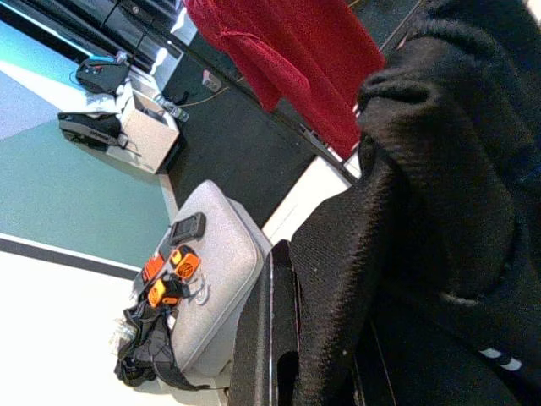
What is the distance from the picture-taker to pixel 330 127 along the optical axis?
92.1cm

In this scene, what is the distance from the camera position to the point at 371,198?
62 mm

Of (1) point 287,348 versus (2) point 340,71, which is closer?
(1) point 287,348

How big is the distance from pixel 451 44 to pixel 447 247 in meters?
0.040

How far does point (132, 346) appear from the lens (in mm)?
1038

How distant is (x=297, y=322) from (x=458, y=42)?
6.3 cm

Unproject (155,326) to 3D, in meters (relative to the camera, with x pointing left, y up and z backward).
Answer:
(0.359, -0.381, -1.050)

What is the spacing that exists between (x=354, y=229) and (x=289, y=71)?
0.712 metres

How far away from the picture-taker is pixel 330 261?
66 mm

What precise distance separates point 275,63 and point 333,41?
19.1cm

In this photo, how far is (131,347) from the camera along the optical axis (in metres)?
1.037

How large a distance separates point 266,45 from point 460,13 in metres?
0.688

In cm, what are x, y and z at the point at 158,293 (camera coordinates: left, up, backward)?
(34.5, -27.5, -103.5)

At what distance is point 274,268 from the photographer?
8.1 cm

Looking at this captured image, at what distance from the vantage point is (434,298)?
2.82 inches

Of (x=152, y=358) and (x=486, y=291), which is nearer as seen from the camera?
(x=486, y=291)

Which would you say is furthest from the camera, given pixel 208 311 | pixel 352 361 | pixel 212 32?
pixel 208 311

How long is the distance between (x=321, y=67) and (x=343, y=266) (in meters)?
0.847

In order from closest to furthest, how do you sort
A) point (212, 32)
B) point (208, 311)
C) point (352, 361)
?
point (352, 361) → point (212, 32) → point (208, 311)

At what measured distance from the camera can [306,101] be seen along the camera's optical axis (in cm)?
78.3

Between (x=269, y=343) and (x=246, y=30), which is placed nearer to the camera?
(x=269, y=343)

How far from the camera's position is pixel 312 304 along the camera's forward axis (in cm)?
6.5

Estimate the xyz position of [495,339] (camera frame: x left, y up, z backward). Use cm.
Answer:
(-4.8, -2.9, -7.3)
